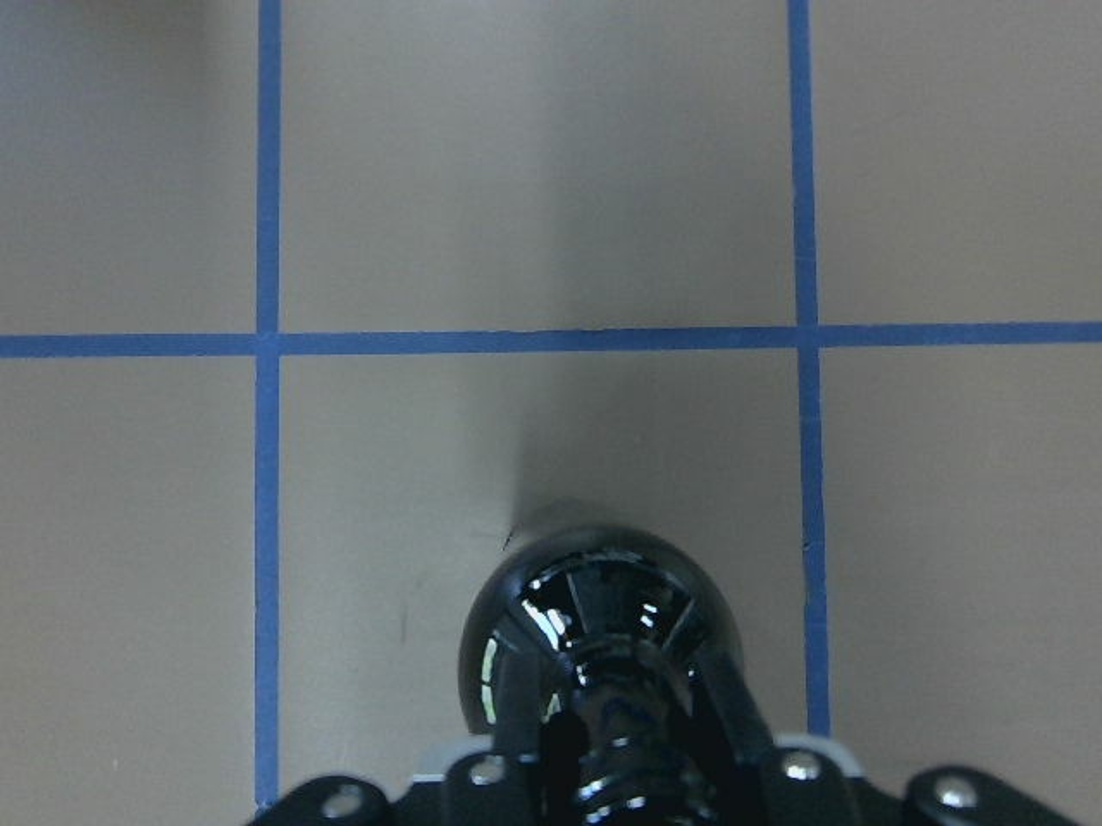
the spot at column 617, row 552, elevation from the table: 6.3 inches.
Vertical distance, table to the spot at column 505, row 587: 6.2 inches.
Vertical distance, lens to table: 13.9 inches.
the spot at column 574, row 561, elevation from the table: 6.4 inches.
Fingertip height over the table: 7.6 inches.
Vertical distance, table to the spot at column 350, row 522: 0.0 inches.
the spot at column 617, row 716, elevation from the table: 8.4 inches.
